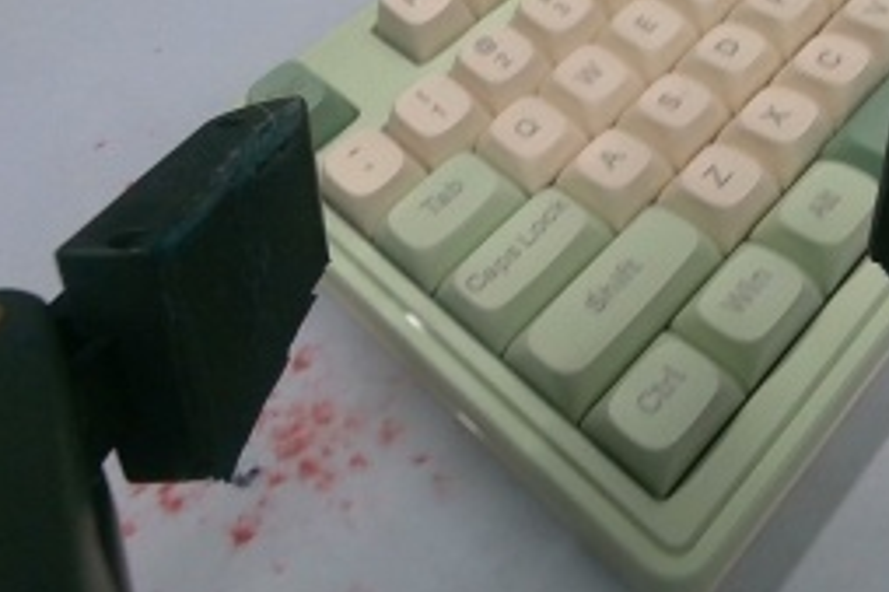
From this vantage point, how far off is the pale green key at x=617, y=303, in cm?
approximately 13.3 centimetres
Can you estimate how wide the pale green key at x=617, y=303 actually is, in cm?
approximately 1.6 centimetres
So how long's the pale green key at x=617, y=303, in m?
approximately 0.039 metres
